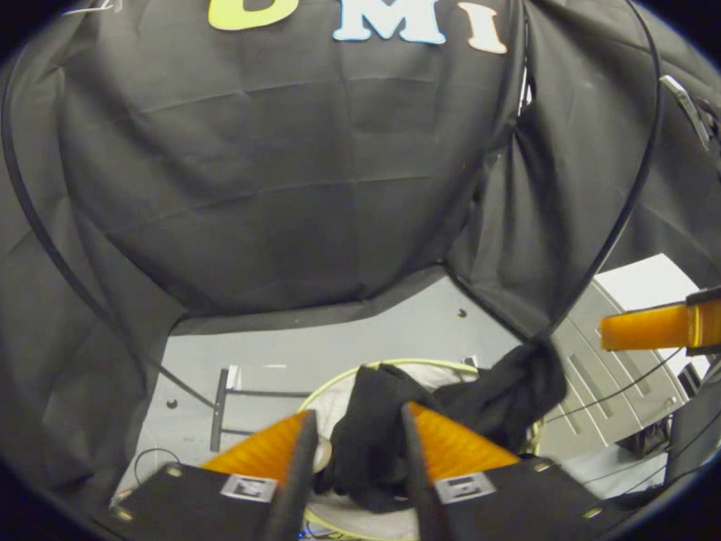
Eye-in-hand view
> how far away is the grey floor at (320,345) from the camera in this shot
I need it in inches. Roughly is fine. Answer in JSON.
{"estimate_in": 46}
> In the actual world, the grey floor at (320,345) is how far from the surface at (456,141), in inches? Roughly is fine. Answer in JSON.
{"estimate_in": 39}
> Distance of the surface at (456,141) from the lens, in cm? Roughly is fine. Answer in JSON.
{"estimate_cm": 78}
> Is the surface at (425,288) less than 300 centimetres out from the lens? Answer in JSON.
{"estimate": true}
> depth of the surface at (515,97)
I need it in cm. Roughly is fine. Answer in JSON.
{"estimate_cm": 65}
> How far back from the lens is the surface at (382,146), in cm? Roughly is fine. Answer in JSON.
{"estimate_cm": 76}
